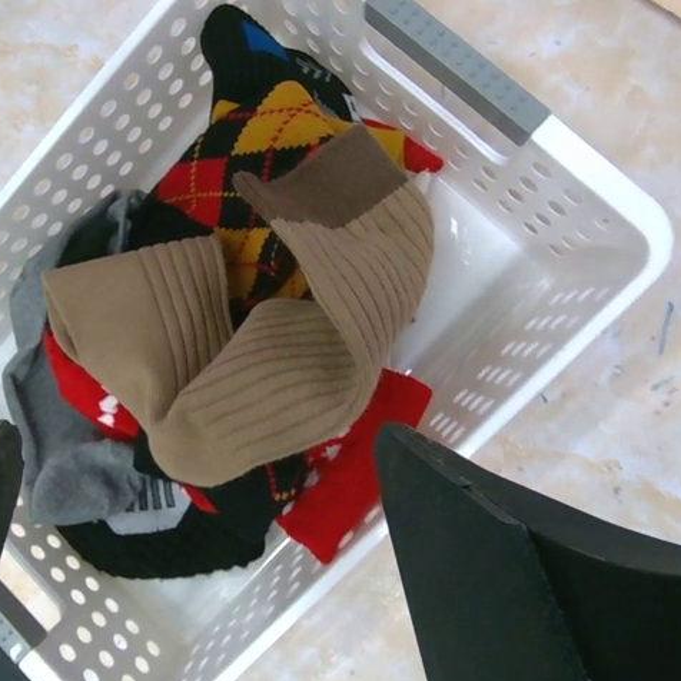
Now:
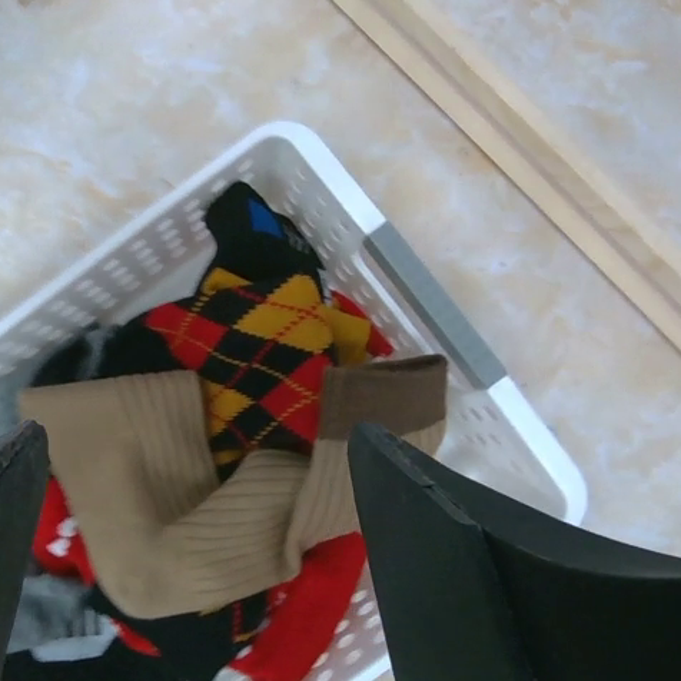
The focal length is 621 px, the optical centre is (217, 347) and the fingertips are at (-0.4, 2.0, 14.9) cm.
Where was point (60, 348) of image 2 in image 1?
[84, 222]
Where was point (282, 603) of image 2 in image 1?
[334, 455]
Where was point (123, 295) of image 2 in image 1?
[138, 158]
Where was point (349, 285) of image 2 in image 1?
[369, 92]
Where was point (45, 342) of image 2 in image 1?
[66, 214]
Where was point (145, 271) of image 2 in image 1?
[152, 124]
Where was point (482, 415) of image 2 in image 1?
[535, 179]
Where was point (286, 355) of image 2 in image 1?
[287, 160]
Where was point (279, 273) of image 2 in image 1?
[269, 85]
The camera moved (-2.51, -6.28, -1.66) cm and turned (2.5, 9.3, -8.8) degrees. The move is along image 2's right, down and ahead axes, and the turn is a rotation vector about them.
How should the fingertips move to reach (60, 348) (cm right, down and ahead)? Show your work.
In image 1: (84, 222)
Lens distortion: small
With the camera's turn undone = (84, 222) rotated by (-2.5, -9.3, 8.8) degrees = (-4, 217)
Parallax in y = 217 - 348 = -131 px
Pixels from centre = 217 - 347 = -130 px
Depth = (focal length * move down - pixels from centre * move ahead) / parallax = (621 * (-6.28) - (-130) * (-1.66)) / (-131) = (-3899.88 - 215.8) / (-131) = -4115.68 / (-131) = 31.4 cm
Right of the camera = (x - centre x) * depth / focal length = (60 - 217) * 31.4 / 621 = -7.9 cm
Down from the camera = (y - centre y) * depth / focal length = (348 - 347) * 31.4 / 621 = 0.1 cm
From the fingertips = (right, down, depth) - fingertips = (-7.9, 0.1, 31.4) - (-0.4, 2.0, 14.9) = (-7.5, -1.9, 16.5) cm
Would closing now pinch that exact spot? no
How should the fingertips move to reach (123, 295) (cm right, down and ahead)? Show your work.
In image 1: (138, 158)
Lens distortion: small
With the camera's turn undone = (138, 158) rotated by (-2.5, -9.3, 8.8) degrees = (63, 164)
Parallax in y = 164 - 295 = -131 px
Pixels from centre = 164 - 347 = -183 px
Depth = (focal length * move down - pixels from centre * move ahead) / parallax = (621 * (-6.28) - (-183) * (-1.66)) / (-131) = (-3899.88 - 303.78) / (-131) = -4203.66 / (-131) = 32.1 cm
Right of the camera = (x - centre x) * depth / focal length = (123 - 217) * 32.1 / 621 = -4.9 cm
Down from the camera = (y - centre y) * depth / focal length = (295 - 347) * 32.1 / 621 = -2.7 cm
From the fingertips = (right, down, depth) - fingertips = (-4.9, -2.7, 32.1) - (-0.4, 2.0, 14.9) = (-4.5, -4.7, 17.2) cm
Would closing now pinch that exact spot? no
